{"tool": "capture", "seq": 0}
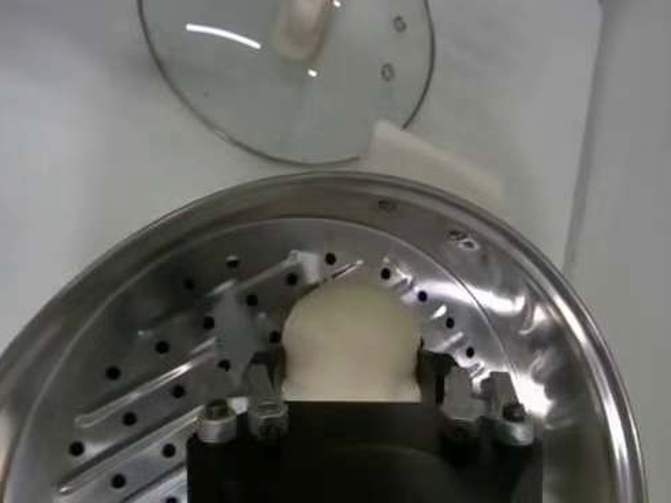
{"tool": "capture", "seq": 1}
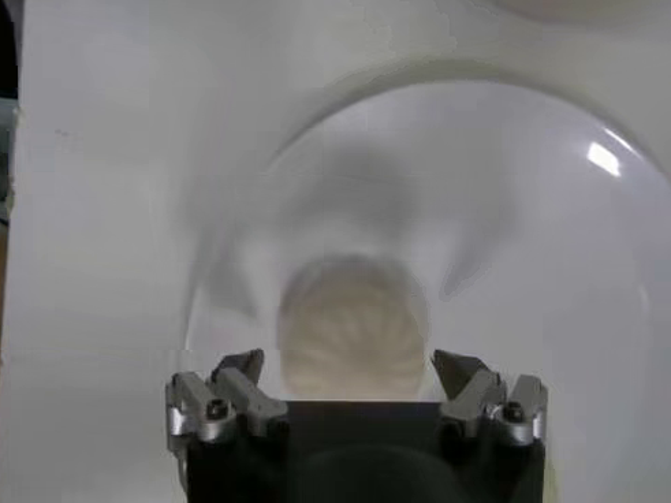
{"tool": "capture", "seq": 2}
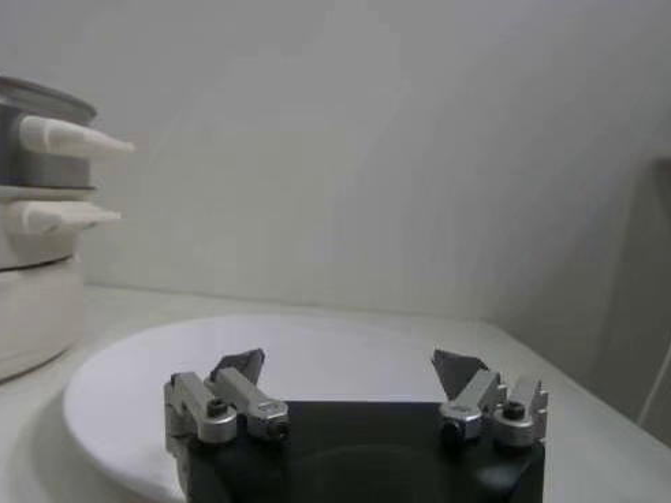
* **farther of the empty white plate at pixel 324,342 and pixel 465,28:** pixel 465,28
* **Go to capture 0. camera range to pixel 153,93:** 368 millimetres
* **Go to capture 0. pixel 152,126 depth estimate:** 364 millimetres
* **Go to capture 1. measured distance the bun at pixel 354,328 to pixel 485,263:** 86 millimetres
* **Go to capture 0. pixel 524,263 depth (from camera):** 210 millimetres
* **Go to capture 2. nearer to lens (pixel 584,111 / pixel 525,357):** pixel 525,357
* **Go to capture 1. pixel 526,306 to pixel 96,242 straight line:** 252 millimetres
